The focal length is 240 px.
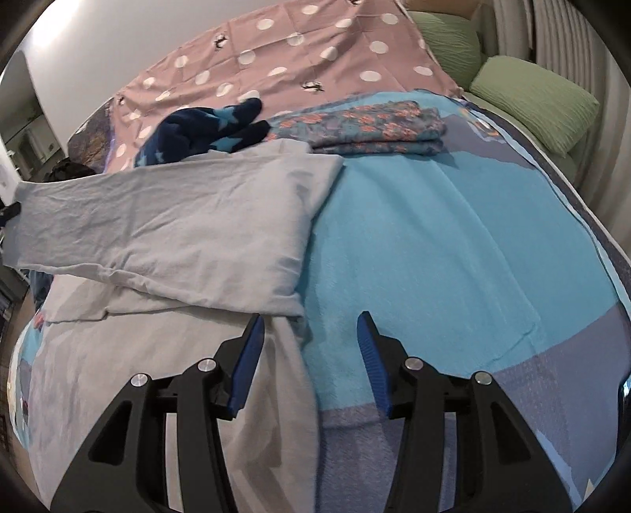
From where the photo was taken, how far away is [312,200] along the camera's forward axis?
0.619ft

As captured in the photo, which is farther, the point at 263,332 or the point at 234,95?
the point at 234,95

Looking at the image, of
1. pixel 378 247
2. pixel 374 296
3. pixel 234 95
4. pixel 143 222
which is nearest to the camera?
pixel 374 296

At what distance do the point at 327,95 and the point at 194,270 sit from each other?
2.178 ft

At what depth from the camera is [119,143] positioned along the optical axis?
78.2cm

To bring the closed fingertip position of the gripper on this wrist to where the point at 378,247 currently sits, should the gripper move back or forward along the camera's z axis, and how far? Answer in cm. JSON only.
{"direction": "forward", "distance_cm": 3.1}

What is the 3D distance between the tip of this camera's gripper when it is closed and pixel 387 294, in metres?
0.04

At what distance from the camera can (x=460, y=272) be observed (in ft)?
0.45

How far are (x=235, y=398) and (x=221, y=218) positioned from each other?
14.7 cm

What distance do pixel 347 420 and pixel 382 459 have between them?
27 millimetres

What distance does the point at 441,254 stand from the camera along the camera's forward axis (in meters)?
0.15

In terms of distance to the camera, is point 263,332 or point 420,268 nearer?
point 263,332

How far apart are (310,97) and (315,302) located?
0.68 m

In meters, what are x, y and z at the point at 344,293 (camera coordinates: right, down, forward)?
(0.018, 0.021, 0.143)

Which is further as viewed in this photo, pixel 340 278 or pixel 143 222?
pixel 143 222

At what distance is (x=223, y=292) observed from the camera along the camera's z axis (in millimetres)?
140

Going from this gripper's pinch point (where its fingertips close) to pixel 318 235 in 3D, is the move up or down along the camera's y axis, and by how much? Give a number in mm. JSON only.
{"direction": "up", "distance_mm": 52}

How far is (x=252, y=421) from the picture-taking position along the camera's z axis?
9.7cm

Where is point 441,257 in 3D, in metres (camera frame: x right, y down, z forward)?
(0.085, 0.000, 0.146)

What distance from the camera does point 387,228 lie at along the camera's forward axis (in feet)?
0.56

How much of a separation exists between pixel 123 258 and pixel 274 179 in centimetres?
15.8

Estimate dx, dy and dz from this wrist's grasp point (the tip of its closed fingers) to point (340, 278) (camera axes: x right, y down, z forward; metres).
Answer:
(0.016, -0.023, 0.021)

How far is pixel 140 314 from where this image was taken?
0.520 ft

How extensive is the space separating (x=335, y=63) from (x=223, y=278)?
85.2cm

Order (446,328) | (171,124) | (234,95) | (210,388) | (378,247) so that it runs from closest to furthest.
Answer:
(210,388) → (446,328) → (378,247) → (171,124) → (234,95)

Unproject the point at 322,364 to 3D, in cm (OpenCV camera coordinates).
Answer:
(0.4, 5.6, 11.8)

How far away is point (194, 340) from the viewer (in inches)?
5.21
